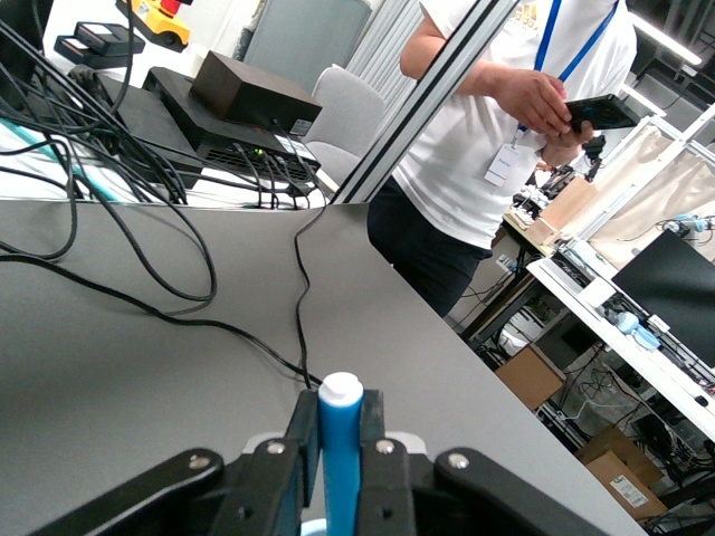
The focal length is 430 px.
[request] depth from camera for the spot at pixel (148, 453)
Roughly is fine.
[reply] Around 273 mm.
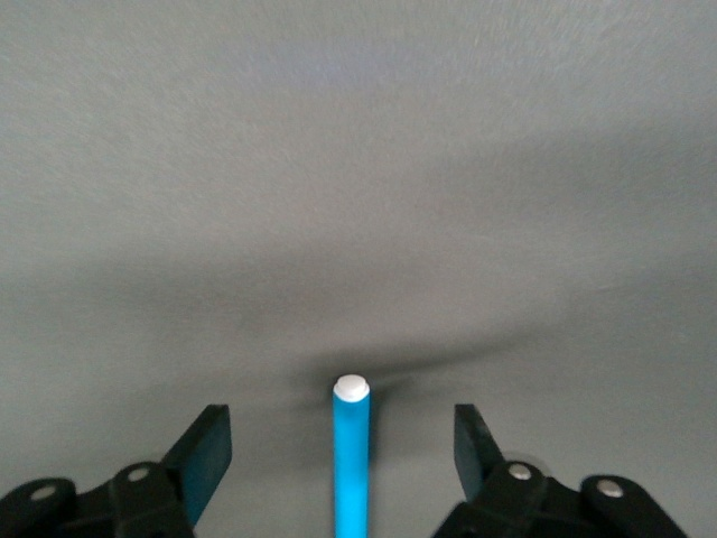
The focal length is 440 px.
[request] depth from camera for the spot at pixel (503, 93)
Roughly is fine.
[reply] Around 158 mm.
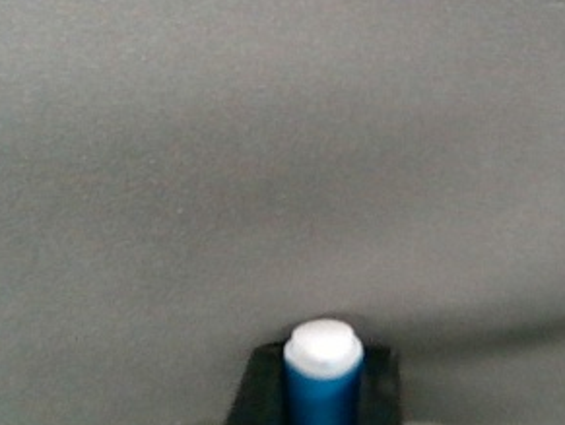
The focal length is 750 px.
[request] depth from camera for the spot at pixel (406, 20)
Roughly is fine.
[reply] Around 128 mm.
